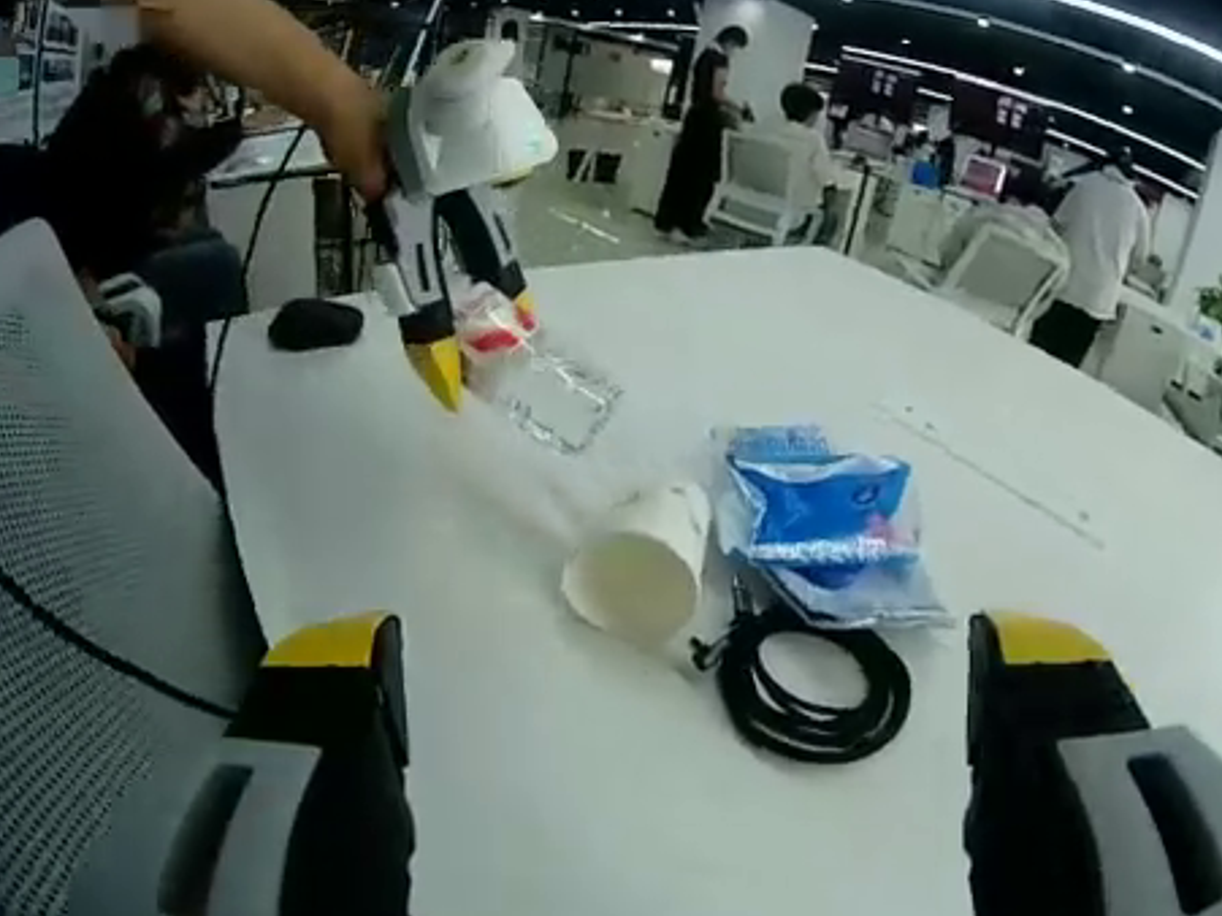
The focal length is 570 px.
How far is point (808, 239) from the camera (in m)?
3.133
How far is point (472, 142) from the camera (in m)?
0.238
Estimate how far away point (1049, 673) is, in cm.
7.6
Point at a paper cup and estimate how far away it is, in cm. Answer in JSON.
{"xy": [635, 567], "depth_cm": 26.3}
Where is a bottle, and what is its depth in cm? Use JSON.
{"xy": [545, 388], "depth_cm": 31.3}
